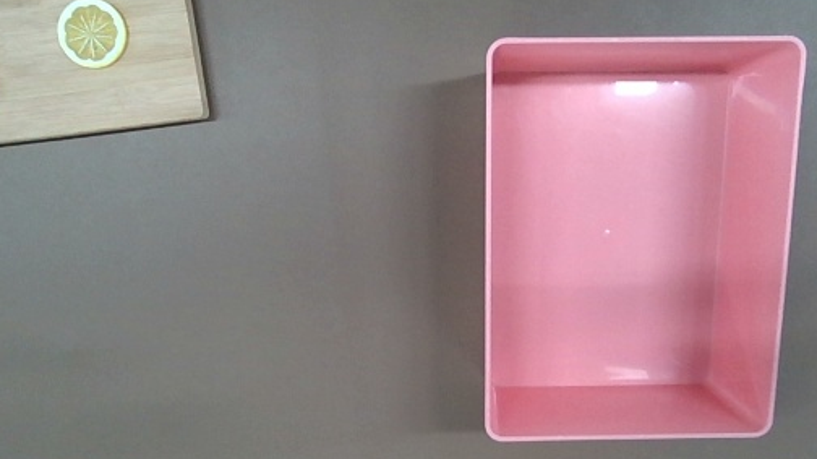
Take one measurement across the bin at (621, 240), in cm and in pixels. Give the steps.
Physical size ≈ 25.4 cm
Opposite edges: (485, 239), (790, 239)
Size in pixels = 790 - 485 = 305 px
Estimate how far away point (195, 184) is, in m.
0.585
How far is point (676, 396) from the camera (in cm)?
59.3
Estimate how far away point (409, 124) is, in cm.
57.6
